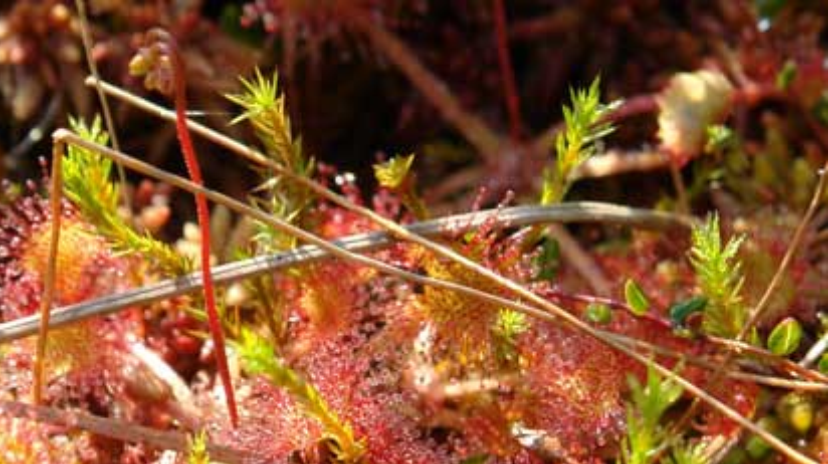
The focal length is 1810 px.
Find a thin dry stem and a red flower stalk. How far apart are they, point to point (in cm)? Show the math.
Thin dry stem: at (49, 270), depth ~ 15.6 cm
Red flower stalk: at (175, 85), depth ~ 15.1 cm
Difference in the image plane ~ 1.9 cm
Depth difference = 15.6 - 15.1 = 0.5 cm
Distance = sqrt(difference in the image plane**2 + depth difference**2) = sqrt(1.9**2 + 0.5**2) = 2.0 cm
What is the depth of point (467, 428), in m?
0.16
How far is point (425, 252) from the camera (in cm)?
16.3
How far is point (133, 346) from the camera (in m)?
0.17
